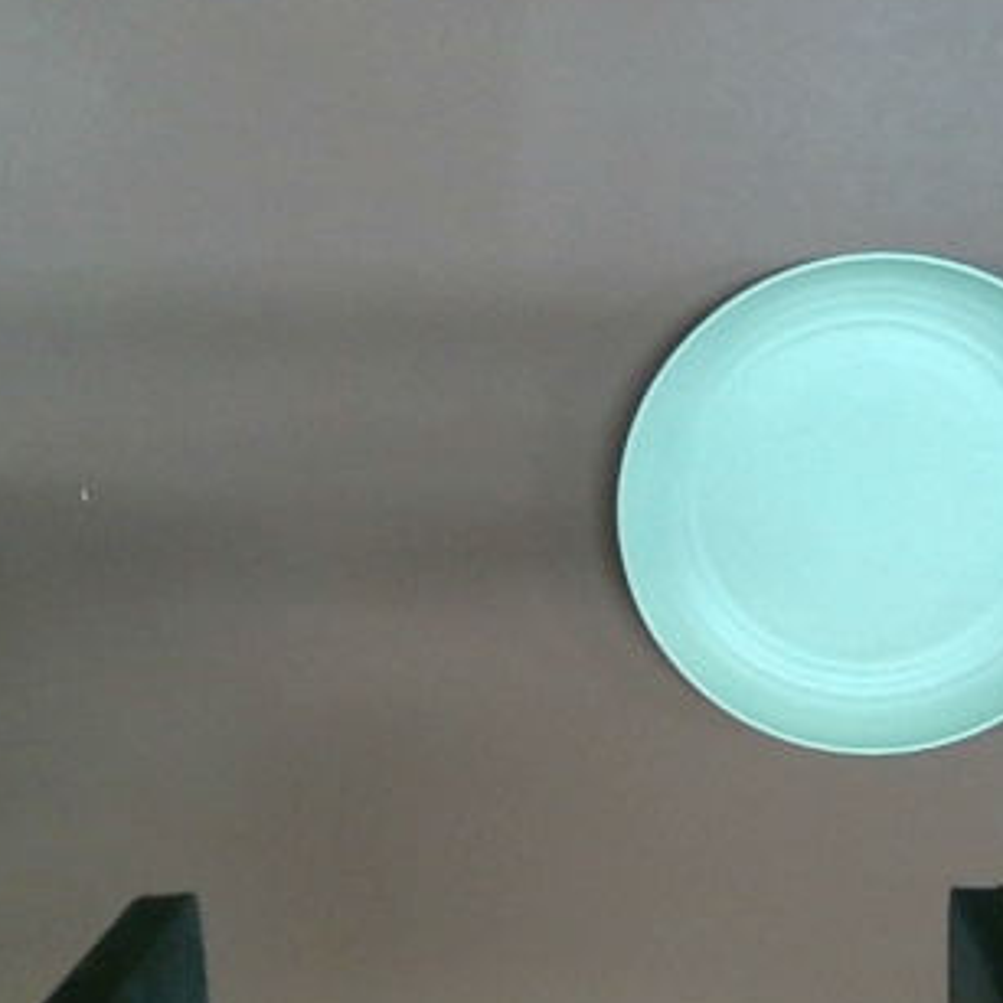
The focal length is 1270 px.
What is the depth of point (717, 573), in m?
0.575
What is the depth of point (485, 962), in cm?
63.3
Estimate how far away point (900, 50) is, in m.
0.531
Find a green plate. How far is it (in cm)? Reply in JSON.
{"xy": [883, 478], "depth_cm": 56.5}
